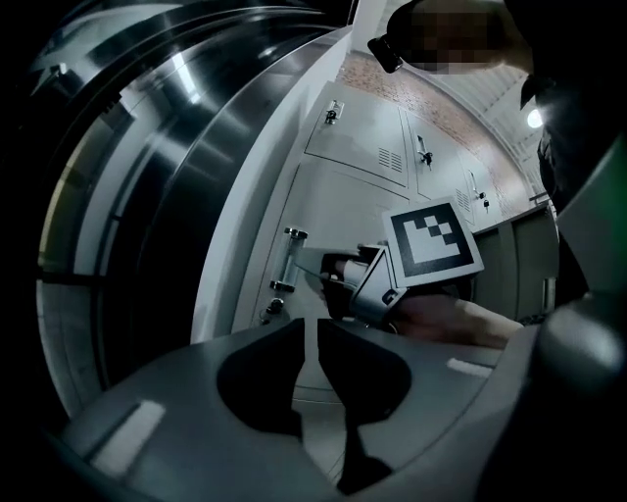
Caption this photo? A fisheye view from a gripper shows a person with a tagged device on their hand reaching toward a locker handle.
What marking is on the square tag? It has a black-and-white blocky pattern, like a fiducial marker.
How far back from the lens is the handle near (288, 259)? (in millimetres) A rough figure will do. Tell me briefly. About 259 mm.
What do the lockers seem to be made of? Painted metal
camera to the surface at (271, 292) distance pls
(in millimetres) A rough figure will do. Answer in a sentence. The camera is 255 mm from the surface at (271, 292).
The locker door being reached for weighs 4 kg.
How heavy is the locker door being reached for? The locker door being reached for weighs 4 kg.
